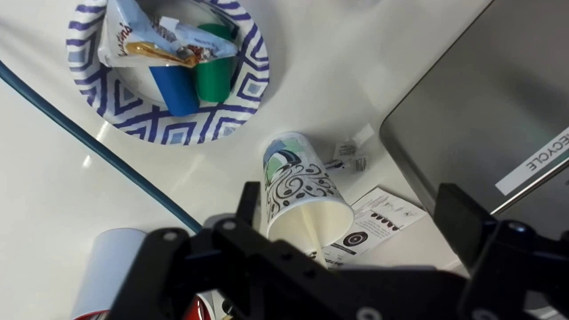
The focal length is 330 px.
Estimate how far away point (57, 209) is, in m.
0.38
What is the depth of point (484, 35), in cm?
31.1
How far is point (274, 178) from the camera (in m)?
0.33
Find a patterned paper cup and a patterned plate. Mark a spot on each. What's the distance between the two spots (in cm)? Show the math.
Patterned paper cup: at (303, 194), depth ≈ 29.4 cm
Patterned plate: at (141, 118), depth ≈ 29.3 cm
Difference across the image ≈ 16.1 cm
Depth difference = 29.4 − 29.3 = 0.1 cm
Distance = √(difference across the image² + depth difference²) = √(16.1² + 0.1²) = 16.1 cm
